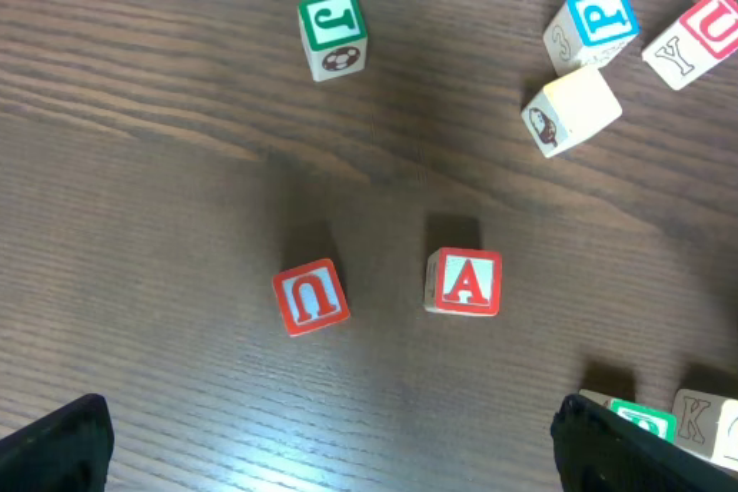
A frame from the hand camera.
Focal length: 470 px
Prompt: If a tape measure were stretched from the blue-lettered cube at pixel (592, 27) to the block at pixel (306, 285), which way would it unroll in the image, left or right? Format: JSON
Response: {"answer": "left"}

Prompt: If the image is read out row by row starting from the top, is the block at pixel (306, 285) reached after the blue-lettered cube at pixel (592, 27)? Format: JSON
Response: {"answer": "yes"}

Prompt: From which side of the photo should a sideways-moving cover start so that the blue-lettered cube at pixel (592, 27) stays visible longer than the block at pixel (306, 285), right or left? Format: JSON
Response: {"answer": "left"}

